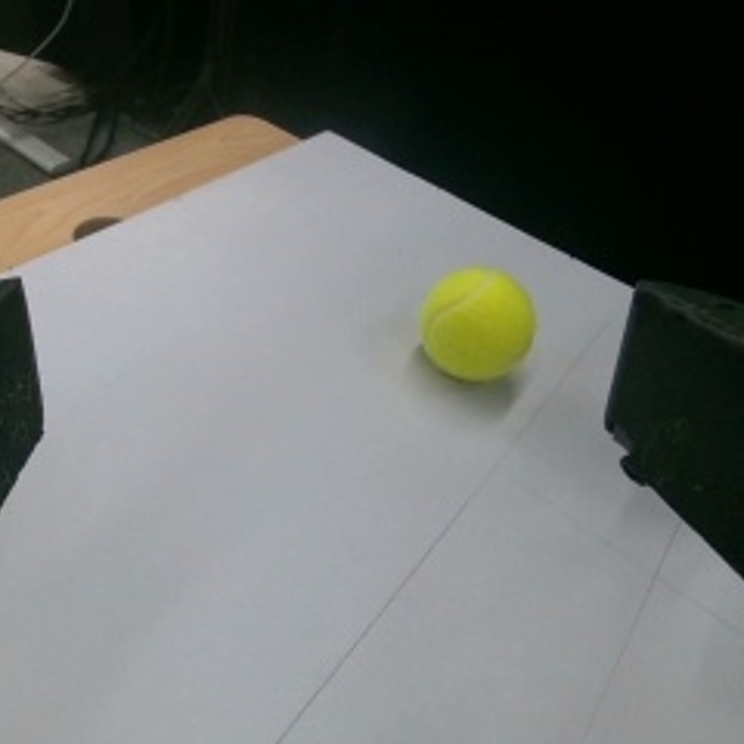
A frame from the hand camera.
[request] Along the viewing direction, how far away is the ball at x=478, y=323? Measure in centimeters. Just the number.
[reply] 37.2
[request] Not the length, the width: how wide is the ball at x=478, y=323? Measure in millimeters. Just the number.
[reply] 66
